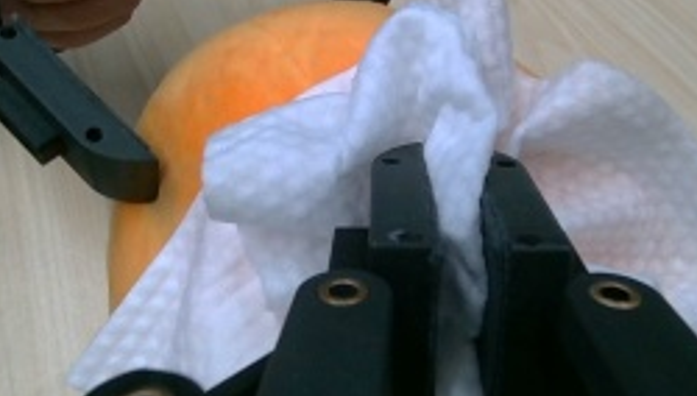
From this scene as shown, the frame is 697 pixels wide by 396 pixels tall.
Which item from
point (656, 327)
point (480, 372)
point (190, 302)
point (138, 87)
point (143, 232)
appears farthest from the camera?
point (138, 87)

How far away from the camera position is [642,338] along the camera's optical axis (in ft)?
0.198

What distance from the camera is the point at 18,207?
230 millimetres

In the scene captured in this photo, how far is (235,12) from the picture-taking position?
29.2 centimetres

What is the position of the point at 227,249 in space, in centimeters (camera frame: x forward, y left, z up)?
(10.9, 2.1, -0.9)

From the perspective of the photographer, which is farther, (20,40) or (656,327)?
(20,40)

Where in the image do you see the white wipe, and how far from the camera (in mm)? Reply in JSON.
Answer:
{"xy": [570, 179], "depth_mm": 115}

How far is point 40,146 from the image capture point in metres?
0.122

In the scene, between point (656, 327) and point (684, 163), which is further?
point (684, 163)

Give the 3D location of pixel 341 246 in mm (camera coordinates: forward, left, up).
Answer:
(86, 1, -7)

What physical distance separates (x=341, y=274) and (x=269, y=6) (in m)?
0.247

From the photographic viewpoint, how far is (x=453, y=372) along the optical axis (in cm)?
8.4

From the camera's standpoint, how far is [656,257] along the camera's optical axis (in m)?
0.110

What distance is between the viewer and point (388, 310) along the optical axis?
66 mm

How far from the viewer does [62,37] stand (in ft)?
0.653

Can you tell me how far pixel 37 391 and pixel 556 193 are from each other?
0.164 meters

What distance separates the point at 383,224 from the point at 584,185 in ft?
0.180

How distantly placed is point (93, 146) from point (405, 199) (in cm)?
6.7
